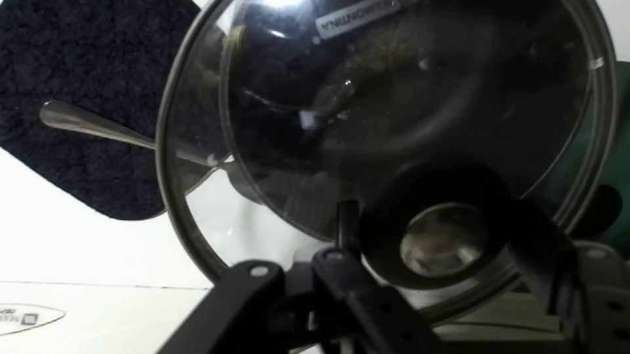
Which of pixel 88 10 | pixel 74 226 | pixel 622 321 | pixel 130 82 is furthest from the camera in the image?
pixel 74 226

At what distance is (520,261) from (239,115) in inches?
4.69

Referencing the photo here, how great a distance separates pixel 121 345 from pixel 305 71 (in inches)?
12.38

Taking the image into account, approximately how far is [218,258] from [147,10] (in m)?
0.170

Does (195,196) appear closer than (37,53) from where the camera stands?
Yes

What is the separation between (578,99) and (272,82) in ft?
0.433

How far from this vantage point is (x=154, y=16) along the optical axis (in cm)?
30.5

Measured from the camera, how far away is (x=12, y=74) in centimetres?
31.7

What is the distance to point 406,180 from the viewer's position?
0.520 ft

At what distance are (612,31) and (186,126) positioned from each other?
1.017 feet

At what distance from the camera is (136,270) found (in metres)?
0.422

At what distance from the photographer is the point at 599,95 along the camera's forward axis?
20.2 cm

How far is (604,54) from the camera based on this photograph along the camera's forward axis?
0.191 meters

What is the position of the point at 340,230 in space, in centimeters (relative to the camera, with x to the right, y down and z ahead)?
(0.7, 1.6, 14.2)

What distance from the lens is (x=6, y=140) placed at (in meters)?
0.341

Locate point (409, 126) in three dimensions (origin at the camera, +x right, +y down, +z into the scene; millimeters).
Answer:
(40, -21, 201)

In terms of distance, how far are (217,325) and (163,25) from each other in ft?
0.836

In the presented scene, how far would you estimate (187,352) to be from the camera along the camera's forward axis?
0.092 meters

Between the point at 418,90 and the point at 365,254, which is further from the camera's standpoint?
the point at 418,90

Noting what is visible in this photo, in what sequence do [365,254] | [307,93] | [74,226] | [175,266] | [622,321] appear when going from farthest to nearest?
[175,266]
[74,226]
[307,93]
[365,254]
[622,321]

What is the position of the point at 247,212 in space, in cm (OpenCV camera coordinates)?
(-3.0, 1.6, 22.0)

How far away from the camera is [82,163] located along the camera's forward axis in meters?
0.353
